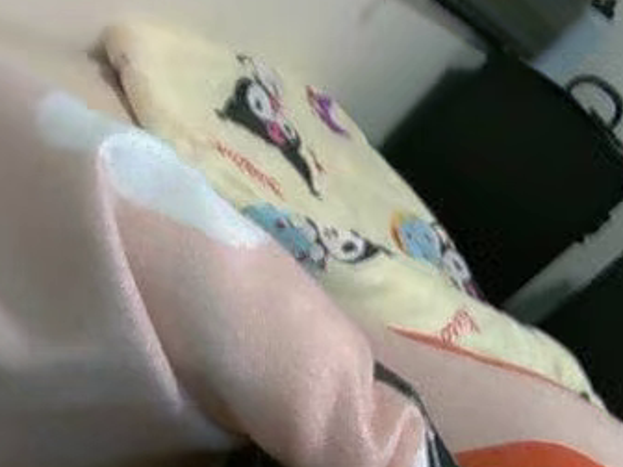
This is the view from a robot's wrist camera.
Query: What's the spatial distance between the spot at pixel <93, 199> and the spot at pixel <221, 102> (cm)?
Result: Roughly 103.7 centimeters.
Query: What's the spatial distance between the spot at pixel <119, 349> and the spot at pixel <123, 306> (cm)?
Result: Roughly 0.5 centimeters.
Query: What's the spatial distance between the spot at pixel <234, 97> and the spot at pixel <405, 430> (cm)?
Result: Roughly 108.3 centimeters.
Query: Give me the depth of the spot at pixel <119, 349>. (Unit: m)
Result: Roughly 0.077 meters.
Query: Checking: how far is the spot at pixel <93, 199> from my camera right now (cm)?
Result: About 7.7 centimeters.
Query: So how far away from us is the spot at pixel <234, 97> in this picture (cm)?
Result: Roughly 112.8 centimeters from the viewpoint.
